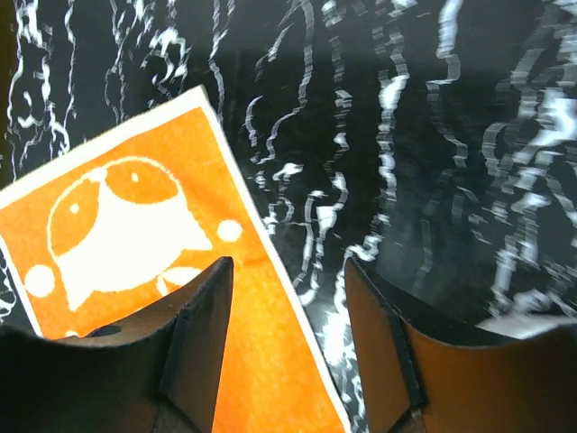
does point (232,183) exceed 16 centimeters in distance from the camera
Yes.
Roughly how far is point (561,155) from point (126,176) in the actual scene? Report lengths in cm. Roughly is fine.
35
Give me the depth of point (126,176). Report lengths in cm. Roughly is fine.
31
